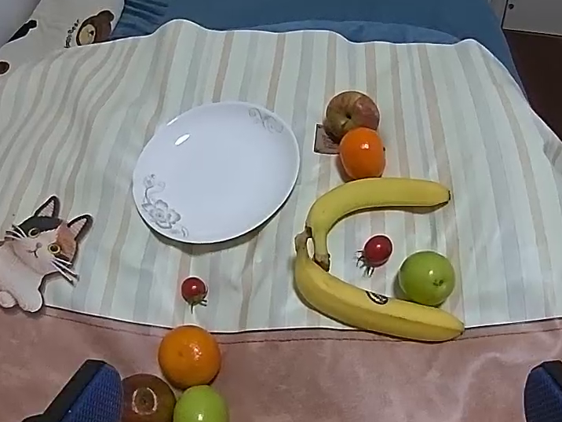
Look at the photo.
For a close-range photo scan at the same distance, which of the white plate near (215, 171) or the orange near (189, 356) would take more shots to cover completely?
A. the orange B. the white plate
B
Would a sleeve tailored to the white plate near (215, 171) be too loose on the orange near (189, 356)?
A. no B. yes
B
